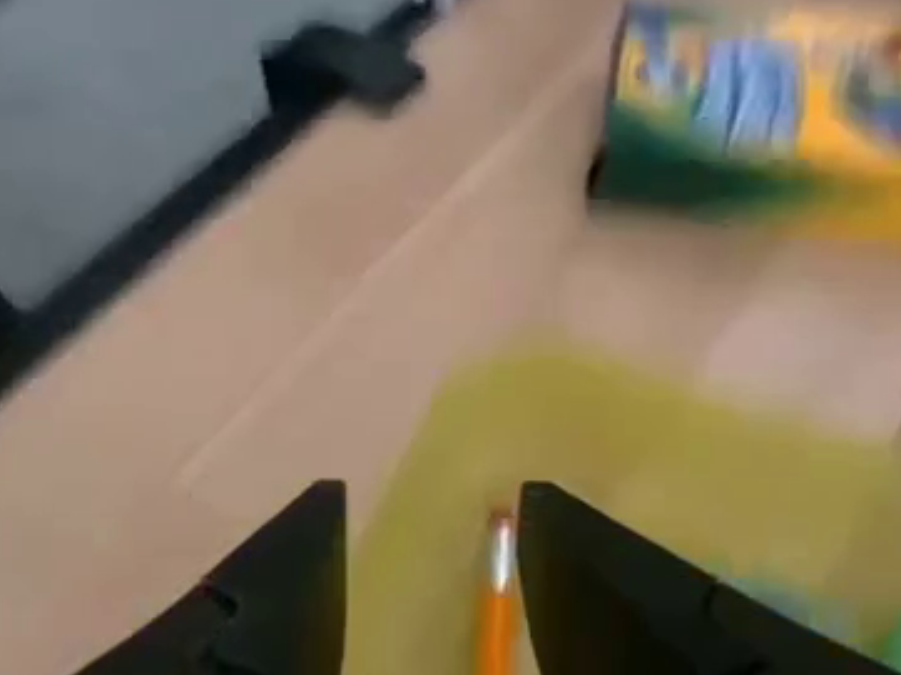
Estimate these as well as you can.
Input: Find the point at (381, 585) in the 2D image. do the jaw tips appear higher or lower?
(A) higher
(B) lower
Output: (A)
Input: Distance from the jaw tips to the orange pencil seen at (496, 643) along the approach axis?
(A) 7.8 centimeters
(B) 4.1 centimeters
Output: (B)
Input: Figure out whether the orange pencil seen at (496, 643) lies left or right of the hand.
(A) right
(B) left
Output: (A)
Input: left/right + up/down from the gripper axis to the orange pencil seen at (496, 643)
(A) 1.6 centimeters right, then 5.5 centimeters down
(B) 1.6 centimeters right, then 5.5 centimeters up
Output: (A)
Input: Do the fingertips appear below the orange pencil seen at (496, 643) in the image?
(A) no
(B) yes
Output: (A)
